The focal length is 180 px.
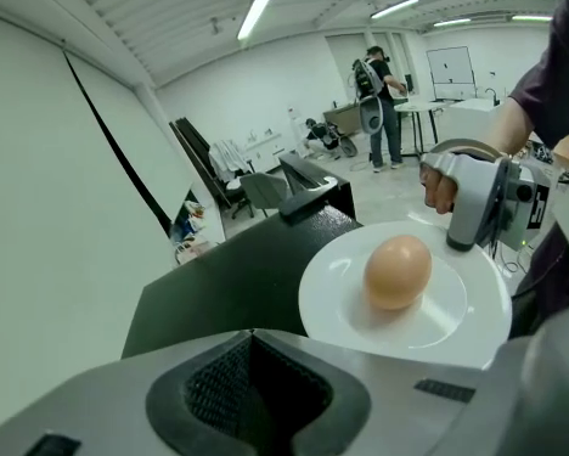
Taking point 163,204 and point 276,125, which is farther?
point 276,125

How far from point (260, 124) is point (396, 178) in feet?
9.39

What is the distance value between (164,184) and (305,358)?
195.8cm

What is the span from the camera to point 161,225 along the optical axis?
1223 mm

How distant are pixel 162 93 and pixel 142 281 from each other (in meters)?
3.90

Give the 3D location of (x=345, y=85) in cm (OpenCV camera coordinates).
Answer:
(163.3, -352.1, 398.8)

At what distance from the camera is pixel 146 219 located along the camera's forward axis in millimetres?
1033

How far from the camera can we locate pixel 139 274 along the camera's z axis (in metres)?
0.70

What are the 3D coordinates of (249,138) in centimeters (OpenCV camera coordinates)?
(-69.4, -195.2, 371.3)

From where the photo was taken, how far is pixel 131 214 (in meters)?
0.87

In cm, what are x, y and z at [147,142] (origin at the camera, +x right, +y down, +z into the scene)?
(-145.6, -98.0, 158.5)

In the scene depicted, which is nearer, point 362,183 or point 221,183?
point 362,183

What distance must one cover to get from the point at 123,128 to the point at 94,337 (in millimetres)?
1721

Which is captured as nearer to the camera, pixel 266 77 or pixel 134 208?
pixel 134 208

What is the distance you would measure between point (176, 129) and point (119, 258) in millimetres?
2801

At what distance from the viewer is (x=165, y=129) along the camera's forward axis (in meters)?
2.32

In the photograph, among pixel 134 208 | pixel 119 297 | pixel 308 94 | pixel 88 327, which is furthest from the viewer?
pixel 308 94

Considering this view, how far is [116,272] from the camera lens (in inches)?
21.47

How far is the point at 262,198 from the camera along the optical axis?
5.732ft

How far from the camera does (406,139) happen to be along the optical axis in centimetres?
310.9

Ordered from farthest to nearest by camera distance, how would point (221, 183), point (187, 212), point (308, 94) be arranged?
point (308, 94) > point (221, 183) > point (187, 212)

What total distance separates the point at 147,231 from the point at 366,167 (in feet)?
9.79

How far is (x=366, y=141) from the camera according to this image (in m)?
3.74
